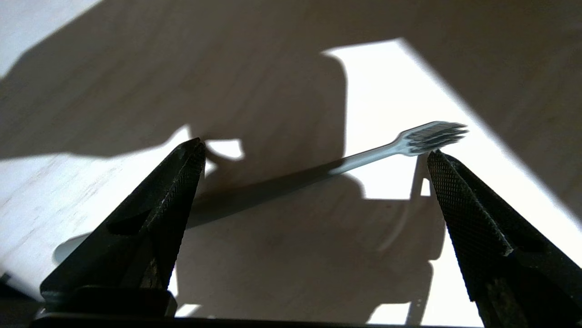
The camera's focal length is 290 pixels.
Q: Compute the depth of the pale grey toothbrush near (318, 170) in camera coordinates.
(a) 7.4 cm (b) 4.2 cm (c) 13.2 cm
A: (c)
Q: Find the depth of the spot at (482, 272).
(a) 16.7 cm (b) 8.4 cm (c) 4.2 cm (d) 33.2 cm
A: (b)
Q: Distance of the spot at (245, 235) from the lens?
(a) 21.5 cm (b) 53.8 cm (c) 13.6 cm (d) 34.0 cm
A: (c)
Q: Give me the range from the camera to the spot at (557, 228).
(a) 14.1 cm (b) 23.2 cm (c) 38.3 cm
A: (a)
